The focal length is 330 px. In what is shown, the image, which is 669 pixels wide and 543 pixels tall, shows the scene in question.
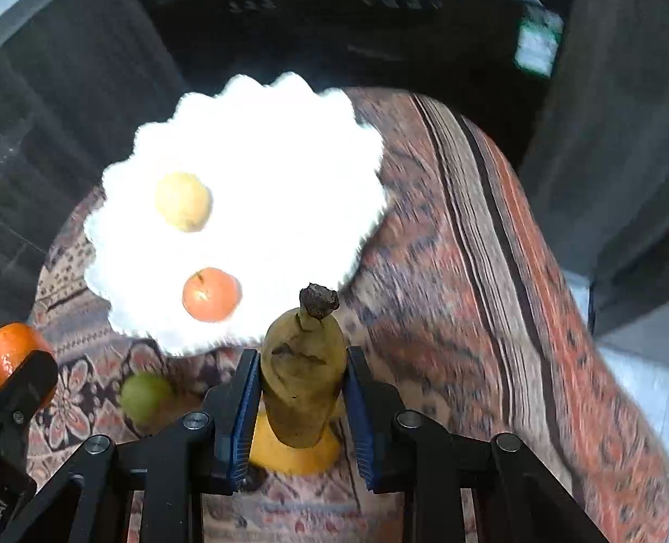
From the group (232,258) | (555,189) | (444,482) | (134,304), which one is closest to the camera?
(444,482)

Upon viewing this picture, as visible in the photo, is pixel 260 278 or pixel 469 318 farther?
pixel 260 278

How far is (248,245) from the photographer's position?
0.296m

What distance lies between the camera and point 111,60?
376 millimetres

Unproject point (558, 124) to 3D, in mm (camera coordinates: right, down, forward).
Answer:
(310, -195, 345)

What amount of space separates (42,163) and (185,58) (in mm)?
301

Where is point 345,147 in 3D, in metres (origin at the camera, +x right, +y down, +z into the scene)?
(0.011, -0.108, 0.277)

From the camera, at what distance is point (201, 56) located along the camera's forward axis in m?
0.441

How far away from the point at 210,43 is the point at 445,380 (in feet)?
1.812

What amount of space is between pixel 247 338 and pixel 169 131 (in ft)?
0.845

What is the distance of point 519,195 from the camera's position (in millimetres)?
284

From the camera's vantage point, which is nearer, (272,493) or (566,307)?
(272,493)

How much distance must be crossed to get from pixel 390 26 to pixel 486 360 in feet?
1.235

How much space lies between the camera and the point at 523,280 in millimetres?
251

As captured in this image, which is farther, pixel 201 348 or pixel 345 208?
pixel 345 208

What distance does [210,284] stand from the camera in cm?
24.4

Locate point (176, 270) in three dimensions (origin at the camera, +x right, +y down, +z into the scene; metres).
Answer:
(-0.152, -0.001, 0.296)

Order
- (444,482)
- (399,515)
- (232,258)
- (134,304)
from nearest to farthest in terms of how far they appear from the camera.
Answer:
1. (444,482)
2. (399,515)
3. (134,304)
4. (232,258)

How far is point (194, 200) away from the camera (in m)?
0.286

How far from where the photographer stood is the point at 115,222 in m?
0.280

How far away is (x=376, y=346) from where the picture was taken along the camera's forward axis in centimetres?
24.9

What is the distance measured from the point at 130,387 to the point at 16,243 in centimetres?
34.9

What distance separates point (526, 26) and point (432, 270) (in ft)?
0.975
